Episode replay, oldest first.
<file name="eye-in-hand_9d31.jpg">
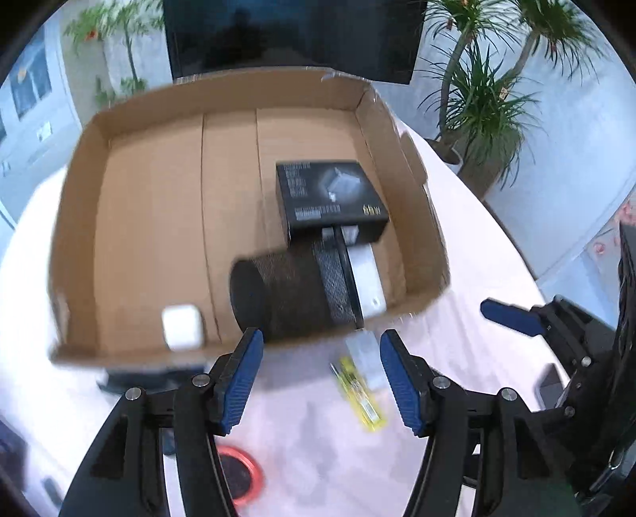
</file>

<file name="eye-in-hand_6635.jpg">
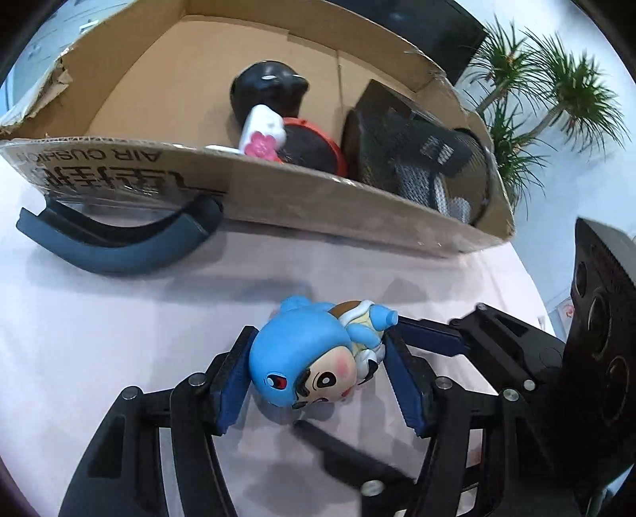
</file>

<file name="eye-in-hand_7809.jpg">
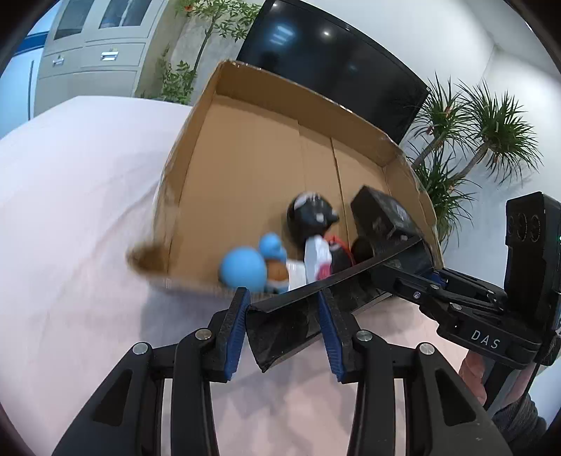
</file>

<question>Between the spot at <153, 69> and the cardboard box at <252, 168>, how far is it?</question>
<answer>1.005 m</answer>
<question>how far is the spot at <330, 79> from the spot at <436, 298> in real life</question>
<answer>1.135 m</answer>
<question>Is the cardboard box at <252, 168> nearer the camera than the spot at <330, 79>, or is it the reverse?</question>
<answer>The cardboard box at <252, 168></answer>
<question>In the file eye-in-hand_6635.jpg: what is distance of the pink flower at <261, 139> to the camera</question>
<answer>0.146 m</answer>
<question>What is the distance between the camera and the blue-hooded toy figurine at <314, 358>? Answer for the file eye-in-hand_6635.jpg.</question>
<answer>0.102 m</answer>
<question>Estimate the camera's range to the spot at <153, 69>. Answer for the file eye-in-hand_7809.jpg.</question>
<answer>0.688 m</answer>
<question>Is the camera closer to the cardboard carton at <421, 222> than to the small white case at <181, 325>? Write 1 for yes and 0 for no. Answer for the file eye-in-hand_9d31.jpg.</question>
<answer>0</answer>
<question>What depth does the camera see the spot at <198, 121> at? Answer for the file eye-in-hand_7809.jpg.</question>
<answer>0.235 m</answer>
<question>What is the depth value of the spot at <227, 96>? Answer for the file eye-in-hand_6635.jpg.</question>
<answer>0.174 m</answer>
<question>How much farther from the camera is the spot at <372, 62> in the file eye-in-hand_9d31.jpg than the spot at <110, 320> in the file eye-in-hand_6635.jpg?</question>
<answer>0.697 m</answer>
